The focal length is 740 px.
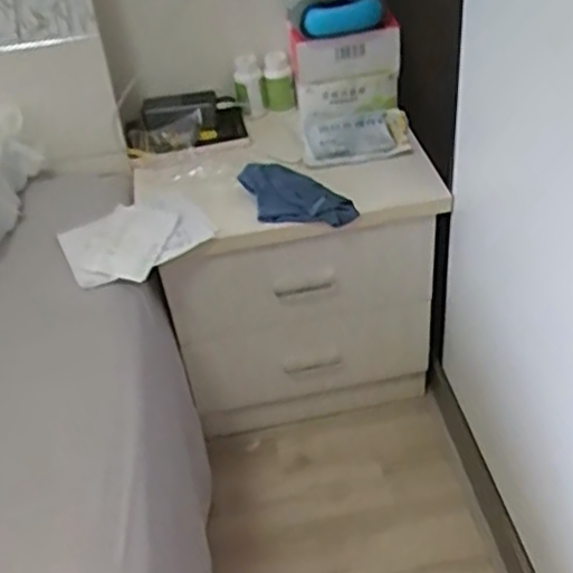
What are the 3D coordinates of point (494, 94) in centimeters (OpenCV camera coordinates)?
(29.1, -26.8, 105.8)

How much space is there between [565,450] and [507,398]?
0.130 m

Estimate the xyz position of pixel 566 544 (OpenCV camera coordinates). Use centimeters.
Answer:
(45.2, 41.5, 117.0)

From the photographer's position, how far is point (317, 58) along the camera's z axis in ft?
4.178

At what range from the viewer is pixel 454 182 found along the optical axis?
1.125 metres

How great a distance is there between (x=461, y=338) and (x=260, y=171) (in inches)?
18.30

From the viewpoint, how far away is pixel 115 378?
99.2cm

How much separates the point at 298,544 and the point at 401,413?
0.324 metres

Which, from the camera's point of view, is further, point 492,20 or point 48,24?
point 48,24

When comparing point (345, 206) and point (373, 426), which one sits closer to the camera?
point (345, 206)

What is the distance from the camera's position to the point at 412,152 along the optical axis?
1.251 meters

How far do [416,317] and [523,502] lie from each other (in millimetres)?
358

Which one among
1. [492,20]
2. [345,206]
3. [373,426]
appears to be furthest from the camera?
[373,426]

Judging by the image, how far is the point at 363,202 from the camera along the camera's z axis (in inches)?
46.39

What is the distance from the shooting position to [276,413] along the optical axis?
1404 millimetres

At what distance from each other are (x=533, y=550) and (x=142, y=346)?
700 millimetres

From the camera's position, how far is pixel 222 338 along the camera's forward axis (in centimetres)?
127.1

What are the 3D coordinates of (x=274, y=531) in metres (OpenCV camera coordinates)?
(-0.021, 0.420, 1.255)

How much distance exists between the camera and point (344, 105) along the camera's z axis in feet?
4.296

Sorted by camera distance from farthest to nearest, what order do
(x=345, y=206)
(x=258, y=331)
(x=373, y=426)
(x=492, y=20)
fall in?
(x=373, y=426) > (x=258, y=331) > (x=345, y=206) > (x=492, y=20)

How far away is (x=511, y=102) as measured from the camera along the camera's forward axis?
3.526 feet

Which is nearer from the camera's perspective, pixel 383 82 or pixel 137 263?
pixel 137 263

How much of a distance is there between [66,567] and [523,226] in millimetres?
840
